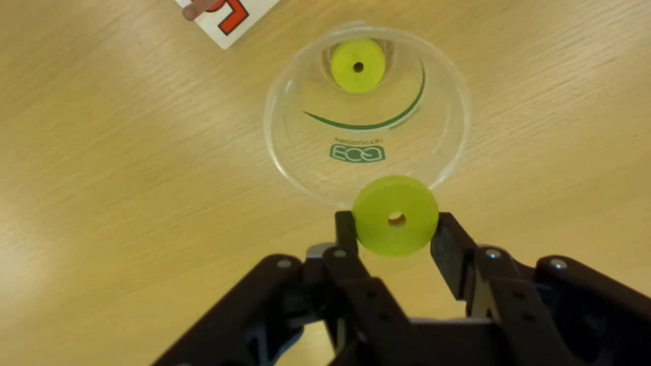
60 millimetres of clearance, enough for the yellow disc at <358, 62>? Yes
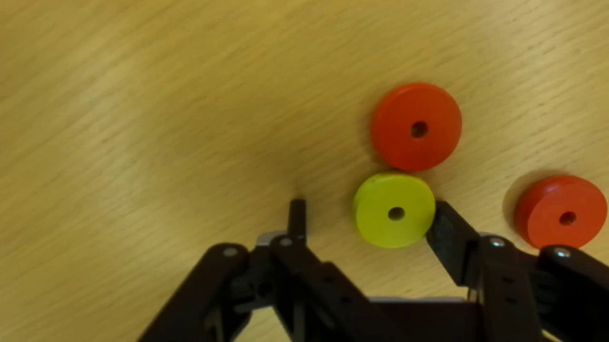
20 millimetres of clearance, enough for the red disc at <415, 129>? No
